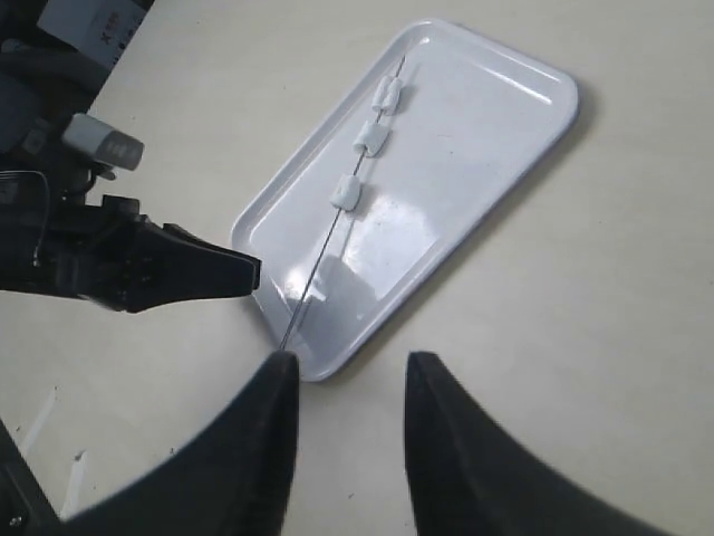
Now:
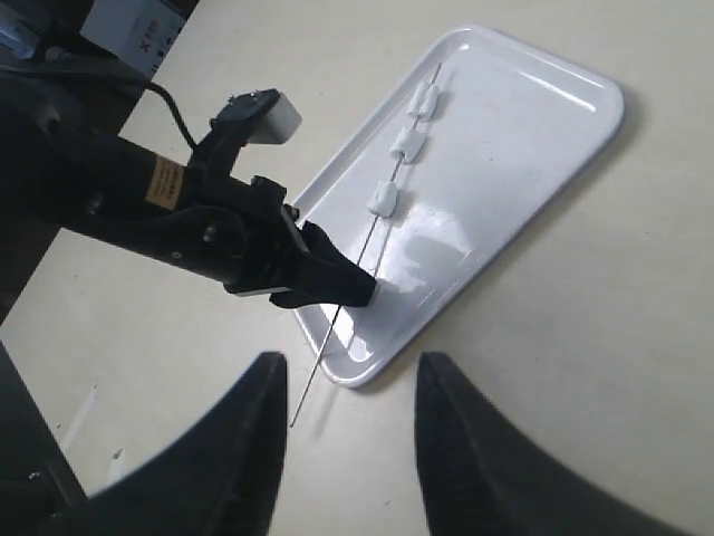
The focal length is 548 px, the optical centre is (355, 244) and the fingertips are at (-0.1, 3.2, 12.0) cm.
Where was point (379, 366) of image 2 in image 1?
[342, 361]
